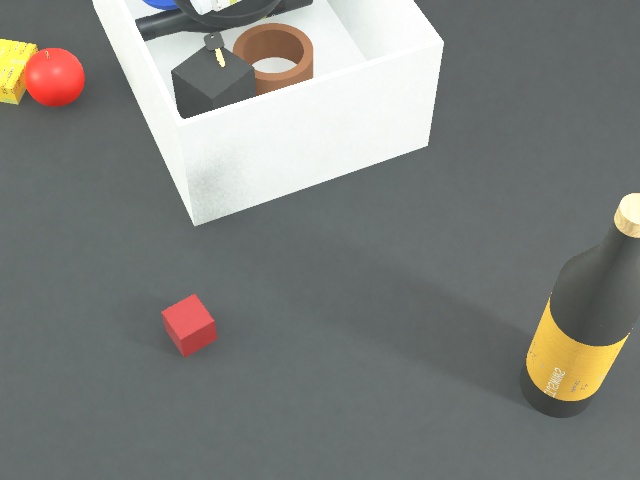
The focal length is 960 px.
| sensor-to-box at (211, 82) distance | 43.7 in |
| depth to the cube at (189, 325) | 38.3 in |
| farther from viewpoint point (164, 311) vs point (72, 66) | point (72, 66) |
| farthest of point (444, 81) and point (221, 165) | point (444, 81) |
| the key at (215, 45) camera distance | 44.4 in |
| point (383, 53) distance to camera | 46.4 in |
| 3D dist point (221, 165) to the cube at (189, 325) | 7.0 in |
